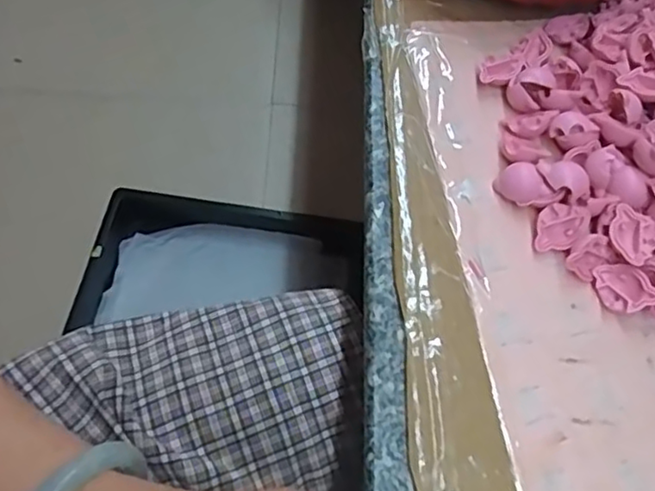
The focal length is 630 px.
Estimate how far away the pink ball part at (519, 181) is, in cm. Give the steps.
Opposite edges: (494, 188), (549, 188)
Physical size ≈ 3.6 cm
Apparent size = 549 - 494 = 55 px
Distance from the camera = focal length · physical size / apparent size = 630 · 3.6 / 55 = 41.2 cm
